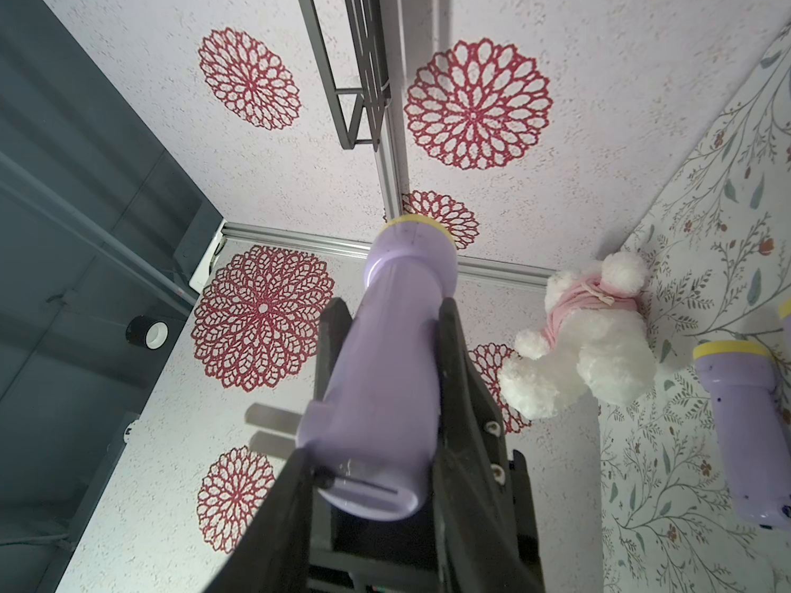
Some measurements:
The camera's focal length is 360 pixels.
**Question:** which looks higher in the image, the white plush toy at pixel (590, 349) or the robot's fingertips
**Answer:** In the image, the white plush toy at pixel (590, 349) appears higher than the robot's fingertips.

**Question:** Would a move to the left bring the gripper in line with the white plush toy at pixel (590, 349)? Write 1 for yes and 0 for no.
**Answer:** 0

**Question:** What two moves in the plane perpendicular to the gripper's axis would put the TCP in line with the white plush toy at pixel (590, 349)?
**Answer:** The gripper should go 24.7 centimeters right and 17.0 centimeters down.

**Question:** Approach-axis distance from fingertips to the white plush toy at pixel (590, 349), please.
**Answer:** Still 26.5 centimeters.

